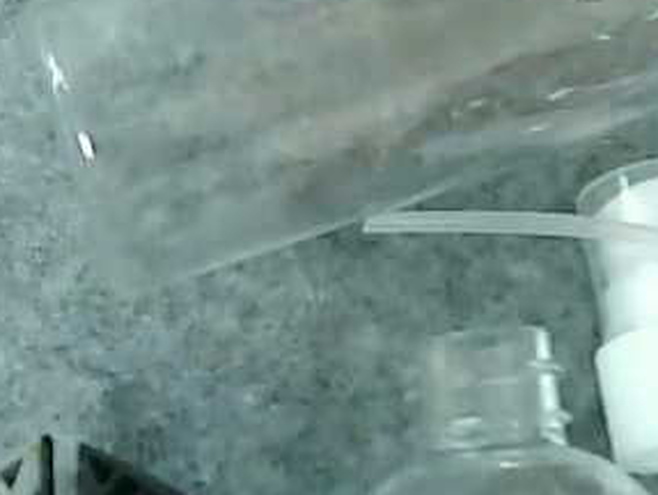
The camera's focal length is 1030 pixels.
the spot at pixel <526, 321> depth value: 18 centimetres
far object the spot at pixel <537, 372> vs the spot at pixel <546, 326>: the spot at pixel <546, 326>
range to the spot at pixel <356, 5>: 17 centimetres
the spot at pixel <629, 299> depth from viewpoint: 17 centimetres
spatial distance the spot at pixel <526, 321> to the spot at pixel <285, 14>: 7 centimetres
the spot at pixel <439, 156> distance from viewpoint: 17 centimetres
